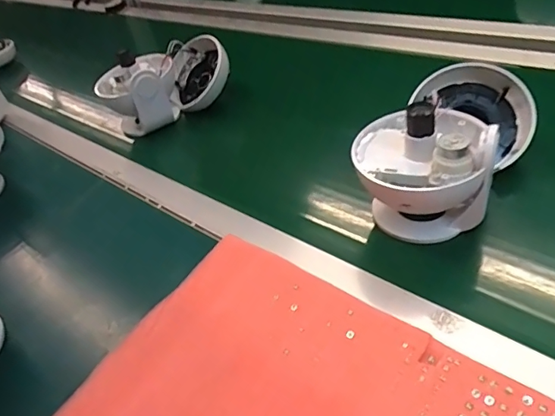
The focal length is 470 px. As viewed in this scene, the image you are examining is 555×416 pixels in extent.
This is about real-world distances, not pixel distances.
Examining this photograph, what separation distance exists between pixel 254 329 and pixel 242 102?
419 millimetres

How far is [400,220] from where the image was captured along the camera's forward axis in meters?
0.468

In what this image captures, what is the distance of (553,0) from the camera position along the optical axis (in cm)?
91.0

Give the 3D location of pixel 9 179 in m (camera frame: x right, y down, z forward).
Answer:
(-0.371, -0.040, 0.635)

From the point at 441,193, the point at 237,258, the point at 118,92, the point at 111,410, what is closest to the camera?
the point at 111,410

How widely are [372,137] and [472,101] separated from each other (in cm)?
13.4

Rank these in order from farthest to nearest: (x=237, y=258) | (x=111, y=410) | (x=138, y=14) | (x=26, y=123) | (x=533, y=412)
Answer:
(x=138, y=14)
(x=26, y=123)
(x=237, y=258)
(x=111, y=410)
(x=533, y=412)

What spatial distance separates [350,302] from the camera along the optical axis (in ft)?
1.279

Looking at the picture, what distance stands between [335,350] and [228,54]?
466 millimetres

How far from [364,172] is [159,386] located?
0.247 metres

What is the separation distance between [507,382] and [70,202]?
0.529m

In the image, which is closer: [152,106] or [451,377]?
[451,377]

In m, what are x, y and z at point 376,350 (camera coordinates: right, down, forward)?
(0.073, 0.106, 0.355)

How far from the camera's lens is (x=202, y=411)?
1.146ft

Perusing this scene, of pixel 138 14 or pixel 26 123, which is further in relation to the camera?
pixel 138 14

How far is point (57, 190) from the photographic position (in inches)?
26.48

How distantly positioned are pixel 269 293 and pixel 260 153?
44.0cm

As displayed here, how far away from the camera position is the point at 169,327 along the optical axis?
0.405 metres

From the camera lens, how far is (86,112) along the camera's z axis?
2.514 feet

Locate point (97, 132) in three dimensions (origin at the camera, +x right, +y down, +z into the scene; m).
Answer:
(-0.277, -0.116, 0.710)

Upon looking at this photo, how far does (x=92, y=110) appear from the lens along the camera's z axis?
2.547ft

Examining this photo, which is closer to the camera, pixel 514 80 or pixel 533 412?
pixel 533 412

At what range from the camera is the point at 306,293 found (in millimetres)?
405
